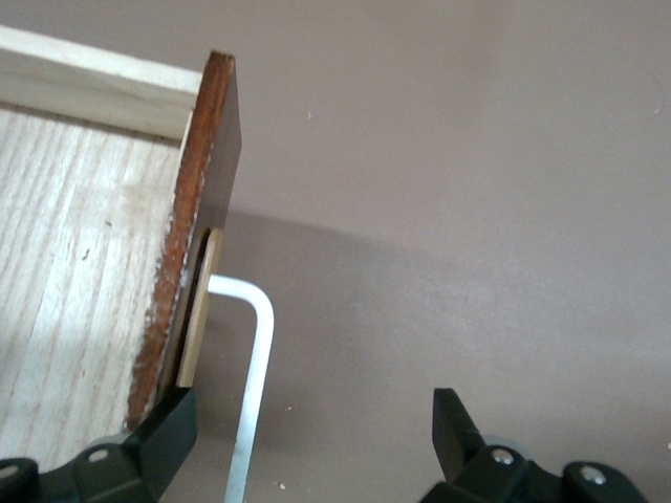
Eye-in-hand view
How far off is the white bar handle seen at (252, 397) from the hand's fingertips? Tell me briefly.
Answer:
The white bar handle seen at (252, 397) is located 26mm from the end effector's fingertips.
